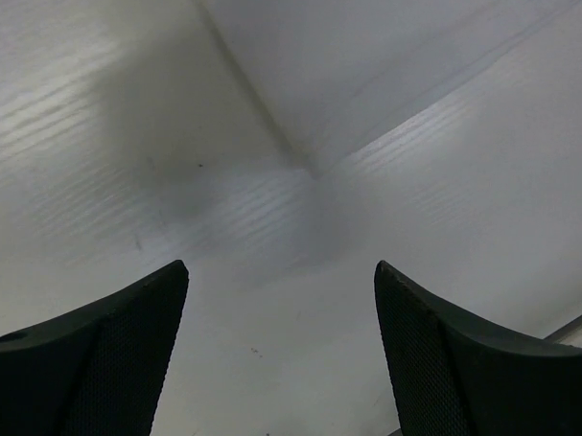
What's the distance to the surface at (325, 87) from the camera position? 18.0 cm
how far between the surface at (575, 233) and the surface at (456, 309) 25.8 cm
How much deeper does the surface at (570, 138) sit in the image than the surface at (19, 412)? 17.9 cm
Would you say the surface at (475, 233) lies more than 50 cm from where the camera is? no
